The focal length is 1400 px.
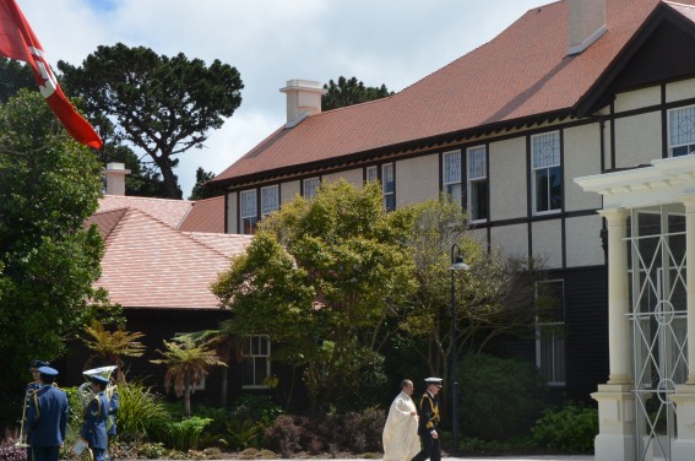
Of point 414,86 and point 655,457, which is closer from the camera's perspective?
point 655,457

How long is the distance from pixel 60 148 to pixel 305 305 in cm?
592

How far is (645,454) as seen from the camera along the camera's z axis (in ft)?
72.3

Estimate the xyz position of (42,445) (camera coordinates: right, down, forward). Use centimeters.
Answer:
(-363, 256, 1652)

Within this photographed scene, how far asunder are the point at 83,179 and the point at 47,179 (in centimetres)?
95

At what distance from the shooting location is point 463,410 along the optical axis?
30741 mm

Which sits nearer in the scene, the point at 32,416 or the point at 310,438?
the point at 32,416

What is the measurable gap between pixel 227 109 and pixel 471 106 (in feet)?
109

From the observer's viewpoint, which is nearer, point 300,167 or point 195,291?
point 195,291

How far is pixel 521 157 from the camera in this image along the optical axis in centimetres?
3365

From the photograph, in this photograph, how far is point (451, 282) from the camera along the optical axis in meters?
30.4

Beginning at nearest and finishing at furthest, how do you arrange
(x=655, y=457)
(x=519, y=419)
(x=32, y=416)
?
(x=32, y=416) < (x=655, y=457) < (x=519, y=419)

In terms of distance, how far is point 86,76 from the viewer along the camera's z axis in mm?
65313

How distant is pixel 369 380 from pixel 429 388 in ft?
35.6

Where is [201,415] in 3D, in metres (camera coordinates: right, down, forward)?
(-3.01, 3.81, 28.75)

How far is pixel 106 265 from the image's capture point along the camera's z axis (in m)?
32.0

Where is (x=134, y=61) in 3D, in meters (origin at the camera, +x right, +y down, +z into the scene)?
(-10.07, -7.96, 65.90)

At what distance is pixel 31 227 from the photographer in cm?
2750

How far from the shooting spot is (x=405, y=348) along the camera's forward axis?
3251 centimetres

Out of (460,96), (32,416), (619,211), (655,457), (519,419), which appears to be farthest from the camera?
(460,96)

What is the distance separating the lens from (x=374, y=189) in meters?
30.5

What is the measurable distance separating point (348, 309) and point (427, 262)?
8.63ft

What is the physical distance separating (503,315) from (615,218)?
980 centimetres
